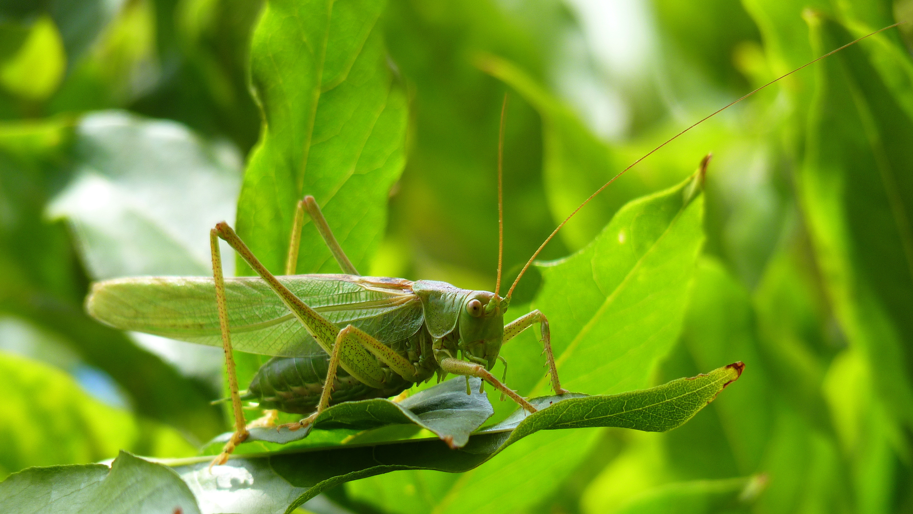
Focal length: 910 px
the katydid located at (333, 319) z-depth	12.0 cm
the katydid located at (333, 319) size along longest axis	11.0 cm
